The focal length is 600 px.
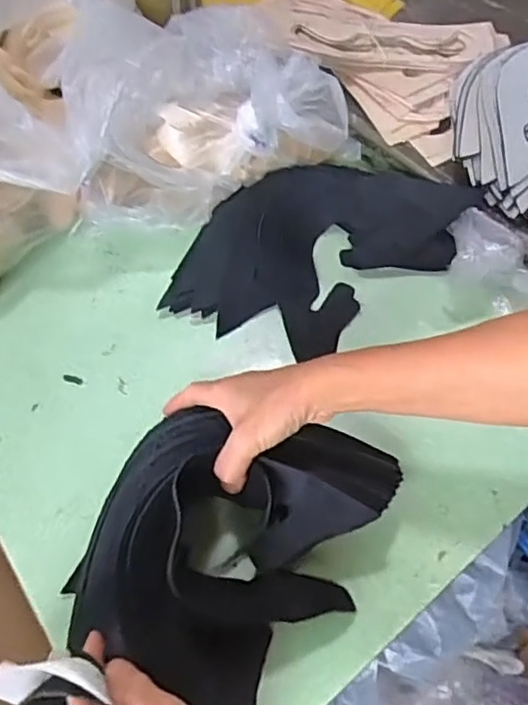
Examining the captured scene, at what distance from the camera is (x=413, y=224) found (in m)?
0.57

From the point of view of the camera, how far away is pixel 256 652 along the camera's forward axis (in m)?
0.41

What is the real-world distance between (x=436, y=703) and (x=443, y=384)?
0.65m

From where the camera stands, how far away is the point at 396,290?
56.7 cm

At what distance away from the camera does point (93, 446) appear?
0.53m

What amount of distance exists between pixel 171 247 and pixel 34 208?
142mm

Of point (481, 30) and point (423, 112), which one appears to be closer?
point (423, 112)

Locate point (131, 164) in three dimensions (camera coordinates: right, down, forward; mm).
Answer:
(-123, -175, 554)

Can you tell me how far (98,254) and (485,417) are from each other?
0.42m

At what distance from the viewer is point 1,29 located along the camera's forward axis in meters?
0.65

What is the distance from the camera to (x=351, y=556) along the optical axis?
0.47 metres

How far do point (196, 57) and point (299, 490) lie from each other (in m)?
0.42

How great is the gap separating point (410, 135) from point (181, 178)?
236mm

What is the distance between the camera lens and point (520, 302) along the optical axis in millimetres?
525

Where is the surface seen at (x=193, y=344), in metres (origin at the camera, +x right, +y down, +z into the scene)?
(-0.065, -0.009, 0.564)

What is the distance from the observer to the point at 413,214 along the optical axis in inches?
22.50

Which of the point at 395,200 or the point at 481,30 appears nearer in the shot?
the point at 395,200

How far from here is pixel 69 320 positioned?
0.58m

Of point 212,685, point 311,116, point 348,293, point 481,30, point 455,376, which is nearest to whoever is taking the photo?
point 455,376

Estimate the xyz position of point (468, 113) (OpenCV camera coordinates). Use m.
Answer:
(0.197, -0.230, 0.553)

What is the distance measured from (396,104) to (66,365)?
416 mm

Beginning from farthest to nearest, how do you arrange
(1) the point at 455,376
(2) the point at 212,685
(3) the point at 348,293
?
(3) the point at 348,293
(2) the point at 212,685
(1) the point at 455,376

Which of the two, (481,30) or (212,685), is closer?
(212,685)
